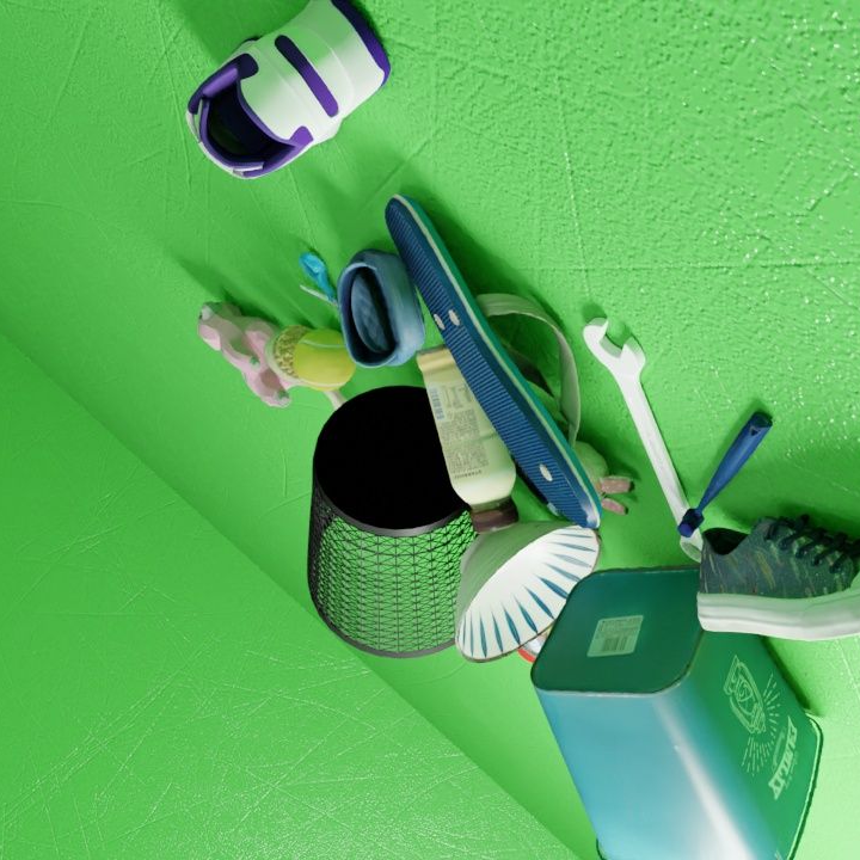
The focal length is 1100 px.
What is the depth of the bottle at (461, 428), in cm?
92.7
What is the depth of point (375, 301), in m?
0.883
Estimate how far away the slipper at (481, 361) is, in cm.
84.9
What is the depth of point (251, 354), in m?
1.284
